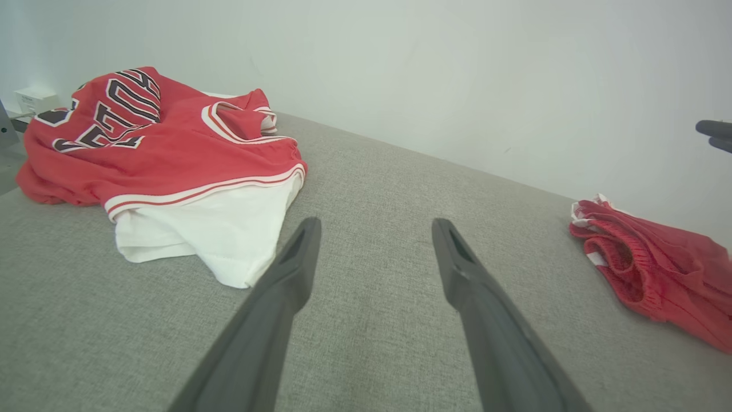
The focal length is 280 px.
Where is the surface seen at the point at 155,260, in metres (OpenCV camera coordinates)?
(-0.147, 0.030, 0.187)

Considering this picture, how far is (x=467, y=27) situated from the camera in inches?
19.72

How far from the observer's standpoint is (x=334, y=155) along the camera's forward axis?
13.76 inches

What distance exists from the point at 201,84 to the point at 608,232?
785mm

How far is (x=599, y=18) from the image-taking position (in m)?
0.464

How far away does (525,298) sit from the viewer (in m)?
0.227

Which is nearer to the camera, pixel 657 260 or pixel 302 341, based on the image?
pixel 302 341

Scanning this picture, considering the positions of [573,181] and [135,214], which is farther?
[573,181]

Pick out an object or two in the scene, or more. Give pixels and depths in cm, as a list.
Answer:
- jersey [160, 149]: 25.4 cm
- red garment [657, 269]: 22.9 cm

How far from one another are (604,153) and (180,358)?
79.1 centimetres

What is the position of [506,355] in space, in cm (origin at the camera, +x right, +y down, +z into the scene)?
(3.0, 3.0, 5.8)

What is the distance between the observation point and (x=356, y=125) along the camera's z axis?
0.624 m

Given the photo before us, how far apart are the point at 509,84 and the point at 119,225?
64.1cm

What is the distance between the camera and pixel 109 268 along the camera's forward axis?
0.177m

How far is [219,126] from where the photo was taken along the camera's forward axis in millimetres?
291

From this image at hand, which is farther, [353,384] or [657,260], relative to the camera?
[657,260]

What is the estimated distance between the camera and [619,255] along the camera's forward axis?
0.268 metres

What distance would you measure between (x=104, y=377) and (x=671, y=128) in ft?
2.984
